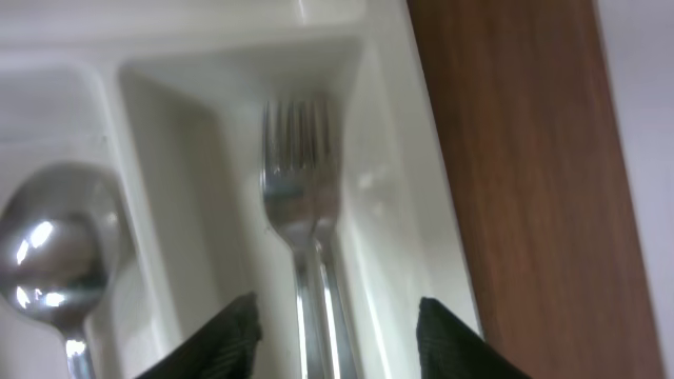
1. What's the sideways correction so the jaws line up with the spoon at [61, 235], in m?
About 0.119 meters left, I think.
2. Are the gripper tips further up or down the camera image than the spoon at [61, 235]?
The gripper tips are further down in the camera image.
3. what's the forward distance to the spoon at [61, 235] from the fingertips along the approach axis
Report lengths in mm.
About 53 millimeters, forward only.
